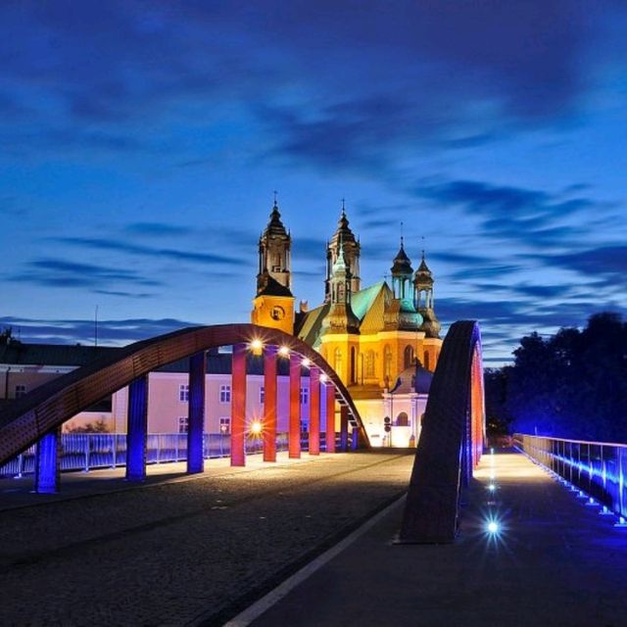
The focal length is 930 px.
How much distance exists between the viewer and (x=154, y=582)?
8758mm

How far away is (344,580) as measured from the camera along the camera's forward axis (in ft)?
28.0

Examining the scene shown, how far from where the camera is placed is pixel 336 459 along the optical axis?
42125mm

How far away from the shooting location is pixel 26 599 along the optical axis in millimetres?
7887

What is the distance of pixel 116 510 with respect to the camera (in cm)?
1667

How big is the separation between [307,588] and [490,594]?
1.58m

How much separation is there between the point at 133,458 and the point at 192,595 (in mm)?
17486

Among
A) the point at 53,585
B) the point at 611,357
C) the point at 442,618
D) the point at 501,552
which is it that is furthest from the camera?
the point at 611,357

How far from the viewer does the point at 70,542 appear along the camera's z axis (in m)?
12.0

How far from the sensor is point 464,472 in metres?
21.0

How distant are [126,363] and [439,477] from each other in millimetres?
12613

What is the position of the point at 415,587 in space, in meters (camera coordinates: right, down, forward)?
(0.89, 2.38, 8.09)

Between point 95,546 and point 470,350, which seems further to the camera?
point 470,350

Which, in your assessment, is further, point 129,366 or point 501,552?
point 129,366

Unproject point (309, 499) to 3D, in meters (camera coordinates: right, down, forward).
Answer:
(-0.09, 3.86, 19.38)

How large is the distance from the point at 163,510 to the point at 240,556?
6.50 meters

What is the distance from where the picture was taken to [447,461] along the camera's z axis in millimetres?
12445

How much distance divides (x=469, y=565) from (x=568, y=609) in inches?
87.9

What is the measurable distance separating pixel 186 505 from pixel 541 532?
302 inches

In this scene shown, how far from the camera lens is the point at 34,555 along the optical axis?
10.6 m

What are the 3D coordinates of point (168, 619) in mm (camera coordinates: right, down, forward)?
(-1099, 2313, 7035)

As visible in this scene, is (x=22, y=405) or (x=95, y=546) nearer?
(x=95, y=546)

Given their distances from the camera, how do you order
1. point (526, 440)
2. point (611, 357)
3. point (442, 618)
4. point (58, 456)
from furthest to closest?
point (611, 357)
point (526, 440)
point (58, 456)
point (442, 618)
